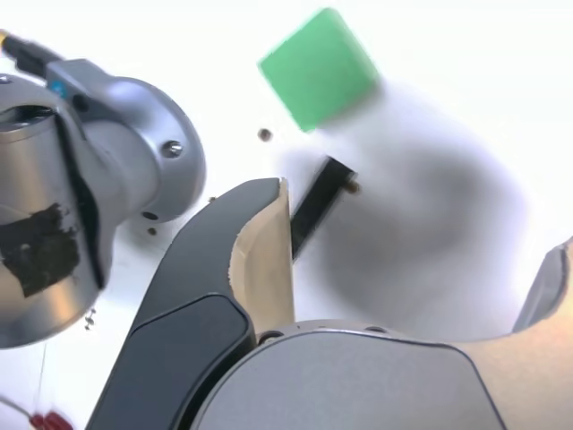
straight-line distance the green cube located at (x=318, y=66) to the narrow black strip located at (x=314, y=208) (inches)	4.0
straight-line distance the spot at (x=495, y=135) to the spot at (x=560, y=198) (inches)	2.0
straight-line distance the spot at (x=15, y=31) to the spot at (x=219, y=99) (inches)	6.1
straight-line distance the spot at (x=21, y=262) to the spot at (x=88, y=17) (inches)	6.3
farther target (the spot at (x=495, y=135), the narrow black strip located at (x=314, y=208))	narrow black strip located at (x=314, y=208)
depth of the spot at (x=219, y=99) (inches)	8.6
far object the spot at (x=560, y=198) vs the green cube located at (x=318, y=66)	spot at (x=560, y=198)
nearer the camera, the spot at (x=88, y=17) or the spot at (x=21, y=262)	spot at (x=21, y=262)
